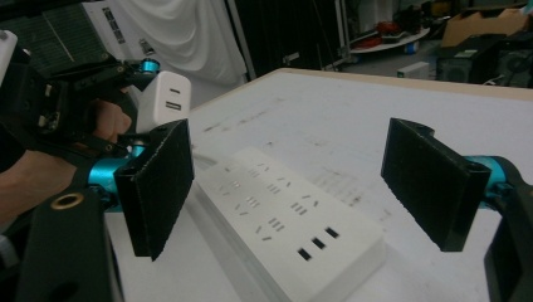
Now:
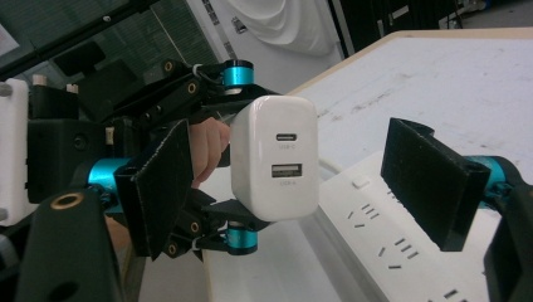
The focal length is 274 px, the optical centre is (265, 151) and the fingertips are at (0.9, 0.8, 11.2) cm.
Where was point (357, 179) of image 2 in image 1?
[229, 165]
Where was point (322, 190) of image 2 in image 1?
[203, 175]
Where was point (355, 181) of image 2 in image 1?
[227, 167]
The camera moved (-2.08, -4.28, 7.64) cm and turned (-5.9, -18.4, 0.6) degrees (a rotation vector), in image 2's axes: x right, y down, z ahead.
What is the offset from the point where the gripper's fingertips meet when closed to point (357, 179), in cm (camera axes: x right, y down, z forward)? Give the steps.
Same point in image 1: (229, 165)
Lens distortion: small
With the camera's turn undone = (229, 165) rotated by (5.9, 18.4, -0.6) degrees = (318, 136)
Parallax in y = 136 - 179 = -43 px
Pixels from centre = 136 - 151 = -15 px
Depth = (focal length * move down - pixels from centre * move ahead) / parallax = (274 * (-4.28) - (-15) * 7.64) / (-43) = (-1172.72 - (-114.6)) / (-43) = -1058.12 / (-43) = 24.6 cm
Right of the camera = (x - centre x) * depth / focal length = (357 - 265) * 24.6 / 274 = 8.3 cm
Down from the camera = (y - centre y) * depth / focal length = (179 - 151) * 24.6 / 274 = 2.5 cm
From the fingertips = (right, down, depth) - fingertips = (8.3, 2.5, 24.6) - (0.9, 0.8, 11.2) = (7.4, 1.7, 13.4) cm
Between the fingers? no
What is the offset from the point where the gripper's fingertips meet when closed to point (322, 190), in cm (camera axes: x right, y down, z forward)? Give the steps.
Same point in image 1: (203, 175)
Lens distortion: small
With the camera's turn undone = (203, 175) rotated by (5.9, 18.4, -0.6) degrees = (292, 146)
Parallax in y = 146 - 190 = -44 px
Pixels from centre = 146 - 151 = -5 px
Depth = (focal length * move down - pixels from centre * move ahead) / parallax = (274 * (-4.28) - (-5) * 7.64) / (-44) = (-1172.72 - (-38.2)) / (-44) = -1134.52 / (-44) = 25.8 cm
Right of the camera = (x - centre x) * depth / focal length = (322 - 265) * 25.8 / 274 = 5.4 cm
Down from the camera = (y - centre y) * depth / focal length = (190 - 151) * 25.8 / 274 = 3.7 cm
From the fingertips = (right, down, depth) - fingertips = (5.4, 3.7, 25.8) - (0.9, 0.8, 11.2) = (4.5, 2.9, 14.6) cm
Between the fingers? no
